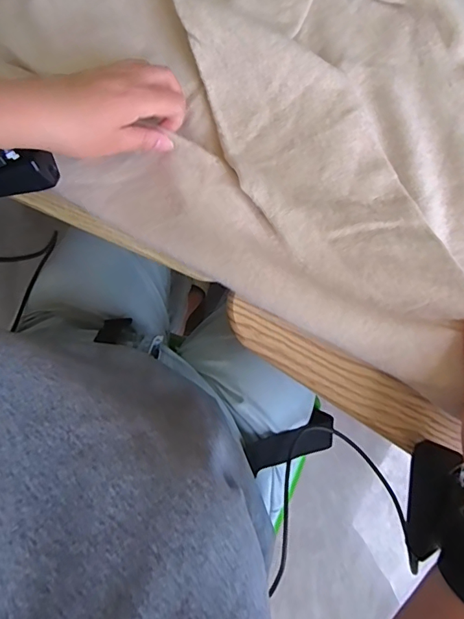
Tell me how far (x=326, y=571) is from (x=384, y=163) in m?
0.983

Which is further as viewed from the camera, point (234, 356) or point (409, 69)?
point (234, 356)

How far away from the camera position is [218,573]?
8.87 inches

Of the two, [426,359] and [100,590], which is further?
[426,359]

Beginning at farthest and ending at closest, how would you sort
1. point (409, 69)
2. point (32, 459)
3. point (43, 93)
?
point (409, 69)
point (43, 93)
point (32, 459)

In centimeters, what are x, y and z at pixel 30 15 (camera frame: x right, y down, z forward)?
(-19.3, -28.2, 37.0)

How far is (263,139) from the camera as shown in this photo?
1.154 ft

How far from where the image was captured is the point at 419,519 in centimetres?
32.4

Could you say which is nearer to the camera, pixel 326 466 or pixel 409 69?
pixel 409 69

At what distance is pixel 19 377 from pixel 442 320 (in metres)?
0.275

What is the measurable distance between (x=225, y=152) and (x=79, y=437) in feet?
0.760

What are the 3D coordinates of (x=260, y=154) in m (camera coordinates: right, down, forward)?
(0.025, -0.136, 0.350)

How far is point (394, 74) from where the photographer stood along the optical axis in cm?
34.5

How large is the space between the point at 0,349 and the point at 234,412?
0.319 meters

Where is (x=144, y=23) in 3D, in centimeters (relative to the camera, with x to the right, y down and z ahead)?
(-8.3, -27.0, 36.1)

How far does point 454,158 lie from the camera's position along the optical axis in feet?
1.107

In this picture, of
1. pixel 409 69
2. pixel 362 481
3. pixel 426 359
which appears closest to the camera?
pixel 426 359

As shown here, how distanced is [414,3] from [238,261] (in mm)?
290

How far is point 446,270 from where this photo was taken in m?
0.308

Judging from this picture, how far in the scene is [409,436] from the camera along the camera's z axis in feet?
1.137

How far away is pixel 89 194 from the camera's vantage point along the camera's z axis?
0.354 meters

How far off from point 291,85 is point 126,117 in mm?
145

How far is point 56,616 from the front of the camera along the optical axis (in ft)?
0.623
